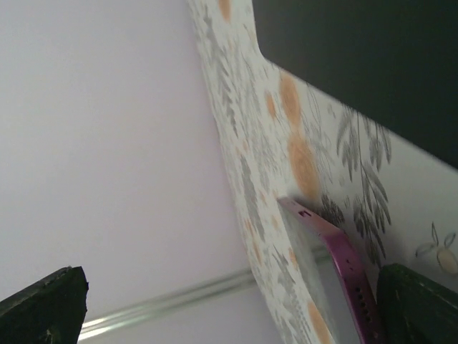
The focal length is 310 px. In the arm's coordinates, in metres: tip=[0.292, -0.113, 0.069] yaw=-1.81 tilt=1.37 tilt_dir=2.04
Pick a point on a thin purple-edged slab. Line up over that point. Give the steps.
Thin purple-edged slab: pixel (338, 261)
Where the gripper would land: (418, 229)
Error right in the picture ≈ 0.002 m
Error up in the picture ≈ -0.007 m
Picture right, in the arm's axes = (cos(yaw), sin(yaw)) = (cos(-1.81), sin(-1.81)) = (-0.237, -0.972)
Picture up, in the arm's axes = (-sin(yaw), cos(yaw)) = (0.972, -0.237)
Move = error right × picture right + error up × picture up = 0.002 × (-0.237, -0.972) + (-0.007) × (0.972, -0.237) = (-0.007, 0.000) m
New position = tip + move = (0.292, -0.113) + (-0.007, 0.000) = (0.285, -0.113) m
Distance to move = √((-0.007)² + 0.000²) = 0.007 m
Lined up to begin with (within 0.02 m)? 0.007 < 0.02, so yes
